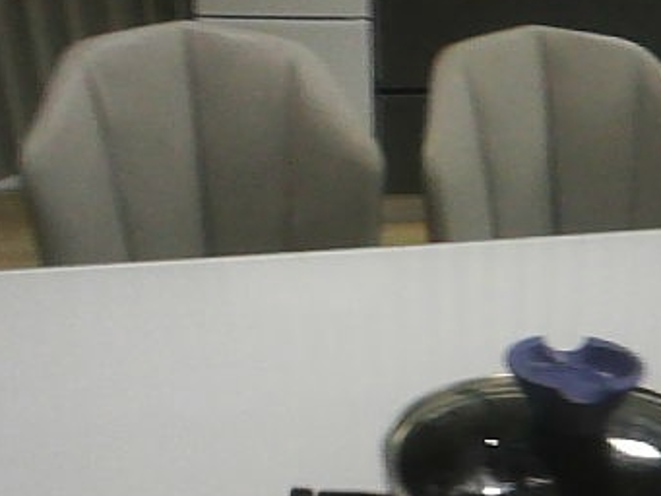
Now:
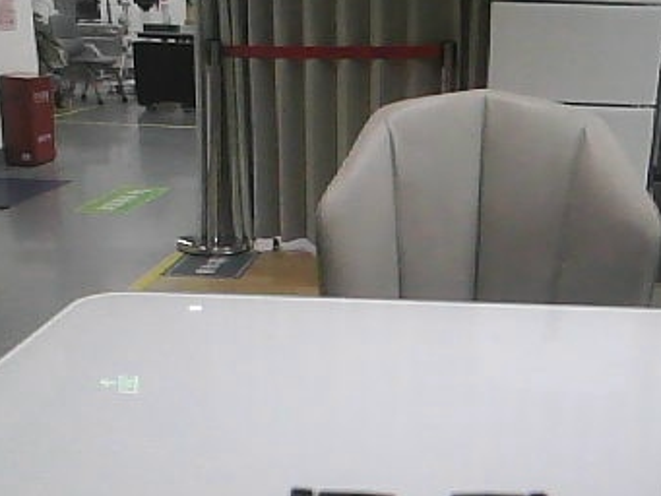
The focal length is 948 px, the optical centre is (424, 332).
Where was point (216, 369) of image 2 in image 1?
out of view
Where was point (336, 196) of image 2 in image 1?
[38, 147]
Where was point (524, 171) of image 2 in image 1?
[239, 108]
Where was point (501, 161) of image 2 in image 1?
[213, 99]
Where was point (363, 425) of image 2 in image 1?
[93, 413]
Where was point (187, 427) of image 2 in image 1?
out of view
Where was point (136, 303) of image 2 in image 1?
out of view
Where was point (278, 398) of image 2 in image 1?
out of view
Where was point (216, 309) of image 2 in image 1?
out of view
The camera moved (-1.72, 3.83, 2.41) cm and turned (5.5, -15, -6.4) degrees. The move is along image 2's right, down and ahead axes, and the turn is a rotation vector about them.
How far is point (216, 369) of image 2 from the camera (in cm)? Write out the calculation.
In image 1: out of view, so can't triangulate
Depth ≈ 74.1 cm
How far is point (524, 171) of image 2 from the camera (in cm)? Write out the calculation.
In image 1: (239, 108)
Lens distortion: small
Without the rotation = (239, 108) rotated by (-5.5, 15, 6.4) degrees = (511, 200)
Disparity in y = 200 - 171 = 29 px
Pixels from centre = 200 - 332 = -132 px
Depth = (focal length · move down - pixels from centre · move ahead) / disparity = (948 · 3.83 - (-132) · 2.41) / 29 = (3630.84 - (-318.12)) / 29 = 3948.96 / 29 = 136.2 cm
